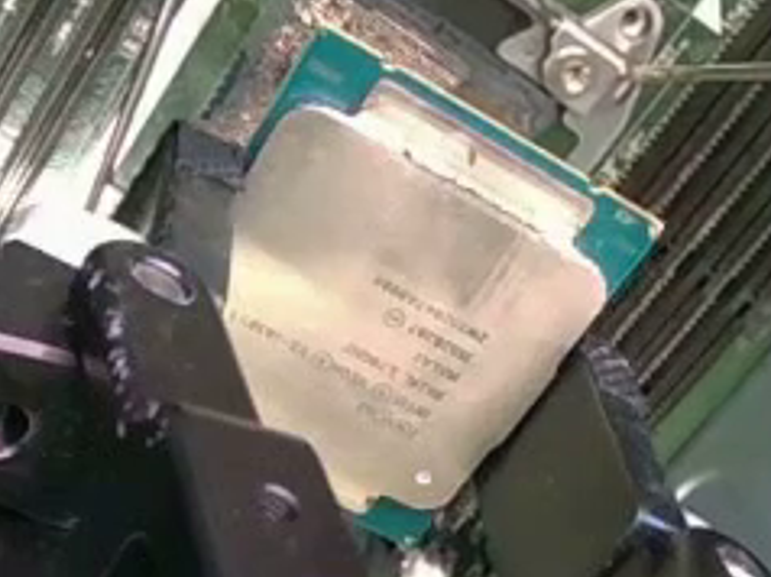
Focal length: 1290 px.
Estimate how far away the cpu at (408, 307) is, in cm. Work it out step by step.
Actual size: about 4.3 cm
Opposite edges: (235, 202), (542, 389)
Apparent size = sqrt((542 - 235)^2 + (389 - 202)^2) = 359 px
Distance = focal length * actual size / apparent size = 1290 * 4.3 / 359 = 15.5 cm
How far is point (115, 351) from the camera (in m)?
0.102
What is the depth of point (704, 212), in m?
0.231
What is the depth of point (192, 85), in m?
0.220
